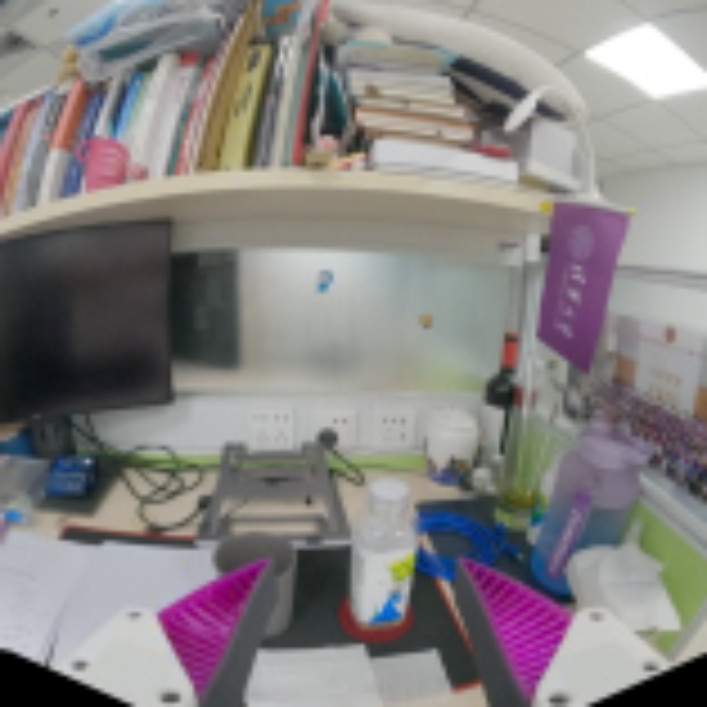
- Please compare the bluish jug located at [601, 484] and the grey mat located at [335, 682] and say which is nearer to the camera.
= grey mat
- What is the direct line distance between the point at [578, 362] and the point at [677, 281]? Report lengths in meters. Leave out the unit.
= 0.173
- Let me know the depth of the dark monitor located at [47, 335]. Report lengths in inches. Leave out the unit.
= 20.3
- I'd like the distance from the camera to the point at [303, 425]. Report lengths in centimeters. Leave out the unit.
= 72.2
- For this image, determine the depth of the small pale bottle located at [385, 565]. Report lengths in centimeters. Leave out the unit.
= 33.3
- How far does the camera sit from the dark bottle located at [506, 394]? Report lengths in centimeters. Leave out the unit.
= 67.9
